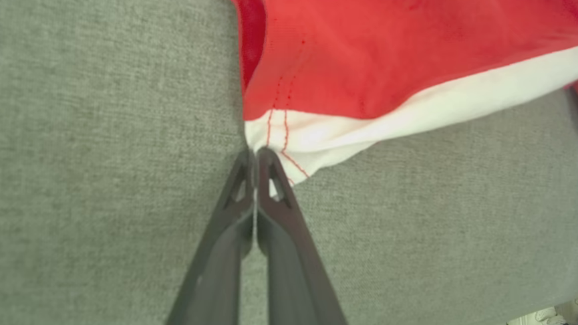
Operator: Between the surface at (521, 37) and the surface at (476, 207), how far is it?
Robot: Approximately 3.2 inches.
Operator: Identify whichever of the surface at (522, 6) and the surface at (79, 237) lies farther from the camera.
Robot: The surface at (522, 6) is the farther one.
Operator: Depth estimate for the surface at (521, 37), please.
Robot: Maybe 6.1 inches.
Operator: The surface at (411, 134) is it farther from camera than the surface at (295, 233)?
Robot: Yes
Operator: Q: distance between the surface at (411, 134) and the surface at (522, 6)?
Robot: I get 3.9 inches.
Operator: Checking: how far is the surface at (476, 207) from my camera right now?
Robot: The camera is 6.1 inches from the surface at (476, 207).
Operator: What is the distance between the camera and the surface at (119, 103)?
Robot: The camera is 3.0 inches from the surface at (119, 103).
